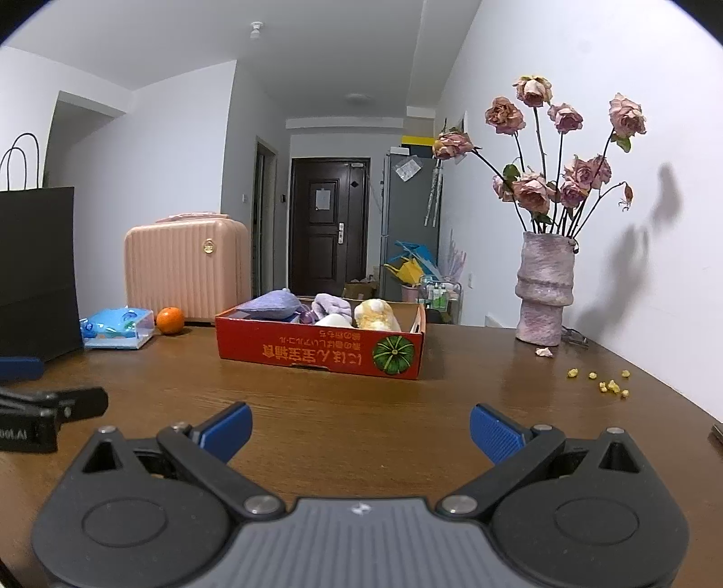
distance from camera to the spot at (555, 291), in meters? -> 0.61
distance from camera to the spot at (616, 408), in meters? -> 0.37
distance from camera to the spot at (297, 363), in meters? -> 0.50
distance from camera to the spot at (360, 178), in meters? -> 4.60
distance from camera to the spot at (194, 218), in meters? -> 0.70
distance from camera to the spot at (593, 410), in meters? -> 0.37
